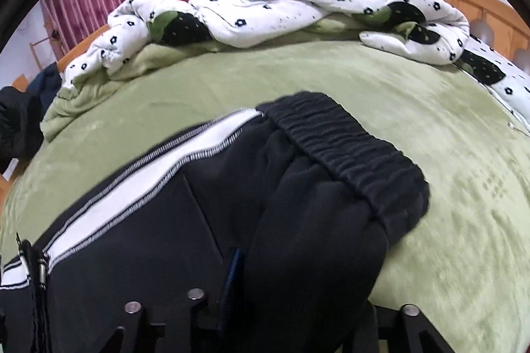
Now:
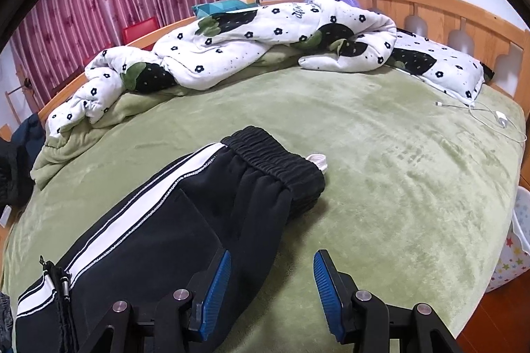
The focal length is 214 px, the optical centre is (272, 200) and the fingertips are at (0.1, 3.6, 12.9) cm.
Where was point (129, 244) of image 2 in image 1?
[108, 243]
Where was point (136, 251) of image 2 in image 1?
[115, 256]
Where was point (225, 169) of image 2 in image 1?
[256, 156]
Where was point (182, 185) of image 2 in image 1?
[187, 171]
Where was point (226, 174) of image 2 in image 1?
[257, 165]
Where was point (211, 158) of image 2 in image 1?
[235, 132]
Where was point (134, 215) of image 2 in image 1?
[119, 202]
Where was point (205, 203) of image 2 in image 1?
[216, 209]
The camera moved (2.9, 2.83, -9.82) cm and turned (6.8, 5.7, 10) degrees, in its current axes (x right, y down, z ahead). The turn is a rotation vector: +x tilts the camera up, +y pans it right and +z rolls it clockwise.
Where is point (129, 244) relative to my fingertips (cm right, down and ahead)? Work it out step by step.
Match in image 1: (108, 243)
Lens distortion: too large to triangulate
Depth: about 21.8 cm
Right of the camera: about -17.6 cm
Down from the camera: about 5.5 cm
From the fingertips = (right, down, depth) - fingertips = (-17.6, 5.5, 21.8) - (0.1, 3.6, 12.9) = (-17.7, 1.9, 8.9) cm
If I closed now, would that point be between the fingertips? no
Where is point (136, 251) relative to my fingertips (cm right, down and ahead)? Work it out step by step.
Match in image 1: (115, 256)
Lens distortion: too large to triangulate
Depth: about 21.0 cm
Right of the camera: about -15.9 cm
Down from the camera: about 6.0 cm
From the fingertips = (right, down, depth) - fingertips = (-15.9, 6.0, 21.0) - (0.1, 3.6, 12.9) = (-16.0, 2.4, 8.1) cm
If I closed now, would that point be between the fingertips? no
